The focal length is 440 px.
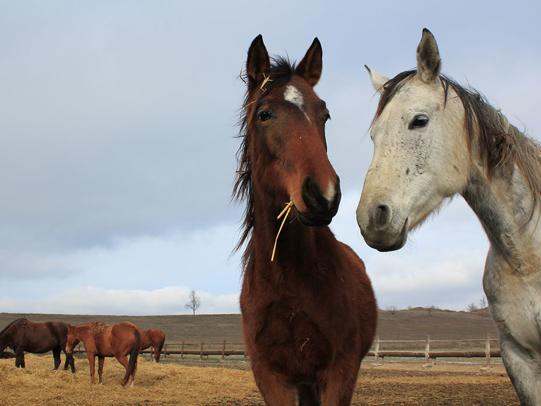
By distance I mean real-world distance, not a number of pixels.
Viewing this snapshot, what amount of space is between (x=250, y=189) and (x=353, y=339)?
1305 millimetres

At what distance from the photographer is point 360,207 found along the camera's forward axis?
7.04 ft

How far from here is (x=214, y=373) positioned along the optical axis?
44.2ft

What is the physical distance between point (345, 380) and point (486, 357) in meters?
15.2

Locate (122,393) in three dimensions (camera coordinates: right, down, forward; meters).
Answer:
(-3.18, 4.11, 9.54)

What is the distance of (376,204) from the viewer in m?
2.10

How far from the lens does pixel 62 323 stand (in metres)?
15.7

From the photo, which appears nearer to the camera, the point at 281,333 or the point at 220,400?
the point at 281,333

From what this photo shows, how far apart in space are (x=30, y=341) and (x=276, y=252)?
47.9ft

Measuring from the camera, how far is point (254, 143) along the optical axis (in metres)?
3.09

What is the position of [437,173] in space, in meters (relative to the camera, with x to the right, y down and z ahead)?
(0.90, -0.16, 2.40)

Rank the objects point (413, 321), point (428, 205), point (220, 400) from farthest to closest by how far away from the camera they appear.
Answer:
point (413, 321) > point (220, 400) > point (428, 205)

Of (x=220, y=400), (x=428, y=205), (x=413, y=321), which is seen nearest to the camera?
(x=428, y=205)

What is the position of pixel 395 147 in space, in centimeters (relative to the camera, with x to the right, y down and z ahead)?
(66, -29, 236)

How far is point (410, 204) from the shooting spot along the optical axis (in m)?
2.24

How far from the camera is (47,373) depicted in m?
11.0

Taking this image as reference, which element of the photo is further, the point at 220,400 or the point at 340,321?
the point at 220,400

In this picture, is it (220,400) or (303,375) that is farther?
(220,400)

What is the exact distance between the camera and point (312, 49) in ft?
11.3

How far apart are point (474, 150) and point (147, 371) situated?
12666 mm

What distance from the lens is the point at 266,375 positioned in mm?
2951

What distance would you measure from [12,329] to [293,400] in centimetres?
1439

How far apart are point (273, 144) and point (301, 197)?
543 mm
